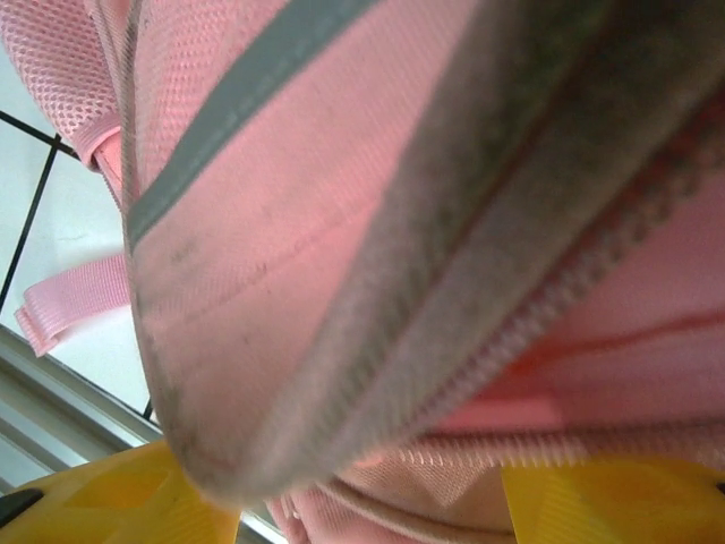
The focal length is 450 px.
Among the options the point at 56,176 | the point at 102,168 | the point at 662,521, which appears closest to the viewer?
the point at 662,521

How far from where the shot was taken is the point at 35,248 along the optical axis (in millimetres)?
222

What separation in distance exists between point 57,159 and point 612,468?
0.254 meters

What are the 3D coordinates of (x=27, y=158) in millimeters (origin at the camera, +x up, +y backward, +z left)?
(59, -219, 166)

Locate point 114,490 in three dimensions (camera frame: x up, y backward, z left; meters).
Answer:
(-0.034, -0.071, 0.039)

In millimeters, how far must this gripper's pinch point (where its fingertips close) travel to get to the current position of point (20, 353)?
226

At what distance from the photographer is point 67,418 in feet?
0.746

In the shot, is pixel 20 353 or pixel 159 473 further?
pixel 20 353

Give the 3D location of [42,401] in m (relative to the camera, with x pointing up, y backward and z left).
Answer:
(-0.065, -0.231, 0.167)

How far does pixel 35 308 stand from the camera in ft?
0.728

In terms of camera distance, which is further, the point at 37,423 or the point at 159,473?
the point at 37,423

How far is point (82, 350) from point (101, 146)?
4.12 inches

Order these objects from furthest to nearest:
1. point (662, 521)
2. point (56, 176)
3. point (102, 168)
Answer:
point (56, 176) → point (102, 168) → point (662, 521)

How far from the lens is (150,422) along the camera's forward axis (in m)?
0.214

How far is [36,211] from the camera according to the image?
0.221 meters

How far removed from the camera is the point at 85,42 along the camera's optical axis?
17.4 cm

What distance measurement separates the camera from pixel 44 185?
219mm

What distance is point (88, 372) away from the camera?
0.720 feet

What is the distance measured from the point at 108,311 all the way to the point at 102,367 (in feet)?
0.095

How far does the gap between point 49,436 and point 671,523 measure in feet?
0.883

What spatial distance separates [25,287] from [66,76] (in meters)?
0.114

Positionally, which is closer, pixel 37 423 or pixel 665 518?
pixel 665 518

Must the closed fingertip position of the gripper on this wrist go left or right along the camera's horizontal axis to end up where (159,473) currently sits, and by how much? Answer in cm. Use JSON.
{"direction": "left", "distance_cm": 3.4}

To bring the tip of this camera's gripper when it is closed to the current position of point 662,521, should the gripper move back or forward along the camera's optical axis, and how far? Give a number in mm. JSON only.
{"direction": "back", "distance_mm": 36}

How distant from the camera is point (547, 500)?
0.226 ft

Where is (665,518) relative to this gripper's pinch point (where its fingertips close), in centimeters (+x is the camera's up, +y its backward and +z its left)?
(0.3, 3.6, -3.7)
